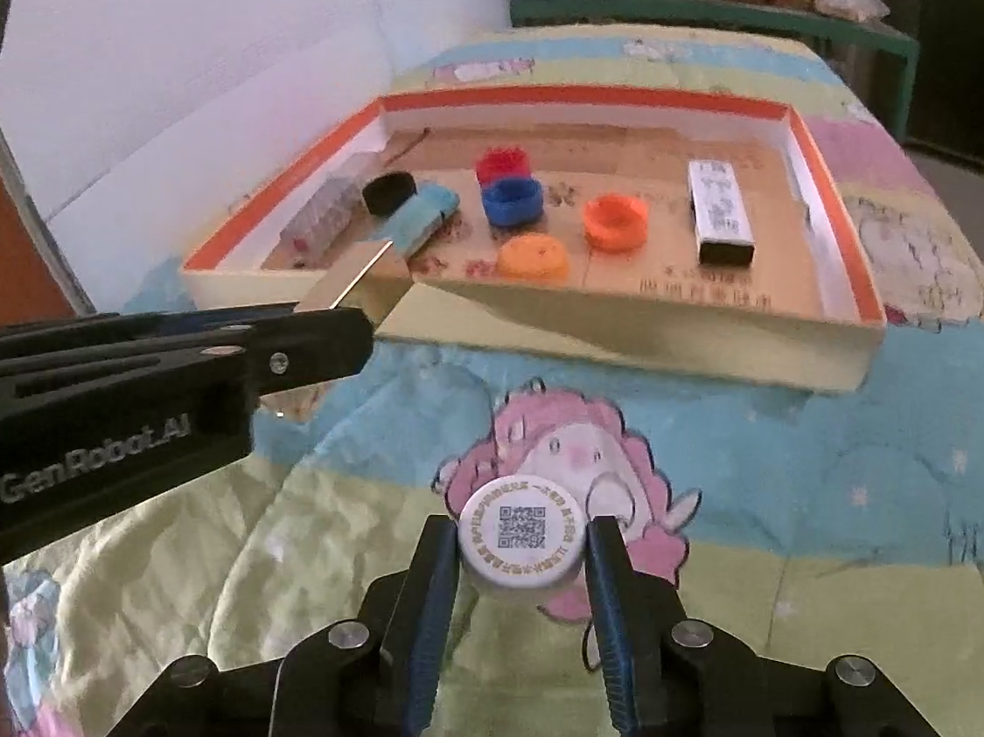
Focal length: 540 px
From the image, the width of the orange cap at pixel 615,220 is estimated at 0.029m.
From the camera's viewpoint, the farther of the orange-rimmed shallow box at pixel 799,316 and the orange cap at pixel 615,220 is the orange cap.
